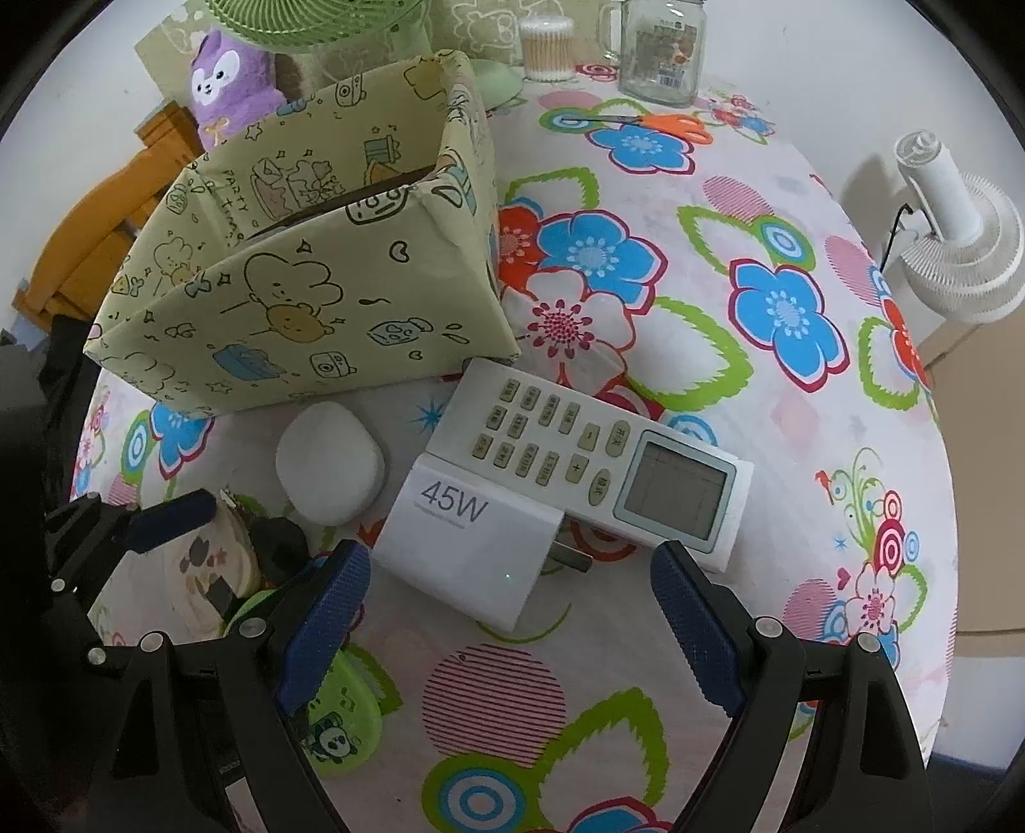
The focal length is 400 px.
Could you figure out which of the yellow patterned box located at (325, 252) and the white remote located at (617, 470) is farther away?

the white remote

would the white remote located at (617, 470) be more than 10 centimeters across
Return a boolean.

false

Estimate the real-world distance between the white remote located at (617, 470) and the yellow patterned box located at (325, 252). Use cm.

around 11.8 centimeters

